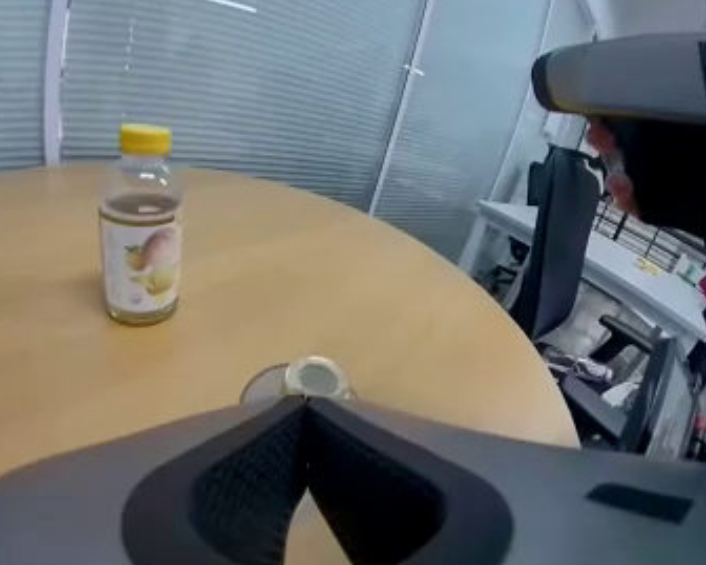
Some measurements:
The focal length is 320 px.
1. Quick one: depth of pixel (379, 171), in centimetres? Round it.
121 centimeters
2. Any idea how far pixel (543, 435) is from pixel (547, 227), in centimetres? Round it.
47 centimeters
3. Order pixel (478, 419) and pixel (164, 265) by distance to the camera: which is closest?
pixel (164, 265)
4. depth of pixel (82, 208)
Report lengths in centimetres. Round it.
38 centimeters
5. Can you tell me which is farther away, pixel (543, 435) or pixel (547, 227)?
pixel (547, 227)
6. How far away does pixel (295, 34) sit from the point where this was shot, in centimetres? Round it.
71 centimeters
